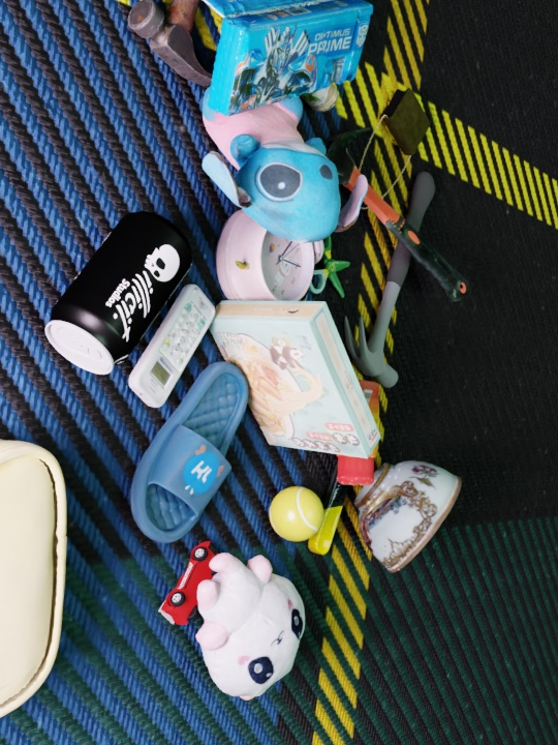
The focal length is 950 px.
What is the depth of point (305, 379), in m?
1.029
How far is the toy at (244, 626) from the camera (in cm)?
103.6
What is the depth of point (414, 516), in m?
1.224
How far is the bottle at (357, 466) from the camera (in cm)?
122.2
